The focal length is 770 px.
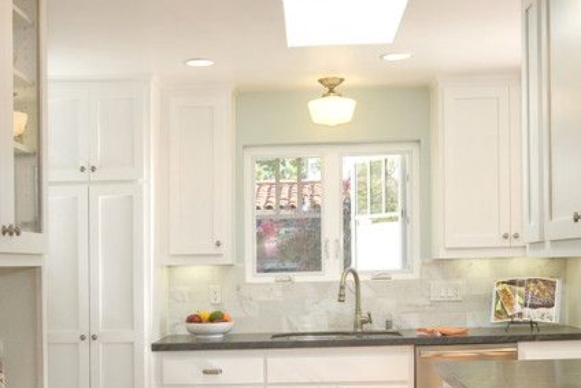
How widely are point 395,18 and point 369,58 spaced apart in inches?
19.8

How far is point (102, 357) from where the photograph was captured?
4328mm

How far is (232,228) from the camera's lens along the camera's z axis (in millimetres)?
4688

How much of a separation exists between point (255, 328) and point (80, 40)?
2034 mm

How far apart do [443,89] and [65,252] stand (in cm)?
238

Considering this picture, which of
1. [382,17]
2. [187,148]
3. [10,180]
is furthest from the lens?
[187,148]

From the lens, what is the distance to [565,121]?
253 centimetres

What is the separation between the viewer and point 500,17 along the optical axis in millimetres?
3499

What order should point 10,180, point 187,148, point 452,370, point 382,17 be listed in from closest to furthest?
1. point 10,180
2. point 452,370
3. point 382,17
4. point 187,148

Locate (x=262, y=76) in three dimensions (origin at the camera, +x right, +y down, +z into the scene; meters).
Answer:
(-0.16, -0.67, 4.59)

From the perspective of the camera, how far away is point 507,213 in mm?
4524

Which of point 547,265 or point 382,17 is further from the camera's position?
point 547,265

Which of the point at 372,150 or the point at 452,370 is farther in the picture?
the point at 372,150

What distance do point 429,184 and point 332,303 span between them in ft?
3.19

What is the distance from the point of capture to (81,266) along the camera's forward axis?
174 inches

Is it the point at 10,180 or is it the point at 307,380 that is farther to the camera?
the point at 307,380

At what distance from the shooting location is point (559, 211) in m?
2.60

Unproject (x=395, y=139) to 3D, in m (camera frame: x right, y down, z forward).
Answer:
(0.67, -0.34, 4.95)

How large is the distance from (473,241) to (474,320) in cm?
56

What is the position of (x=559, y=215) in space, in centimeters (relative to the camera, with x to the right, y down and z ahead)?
(92, 8, 260)

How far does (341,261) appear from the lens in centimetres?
489

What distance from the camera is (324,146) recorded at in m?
4.99

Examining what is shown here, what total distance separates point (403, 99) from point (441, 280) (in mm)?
1175
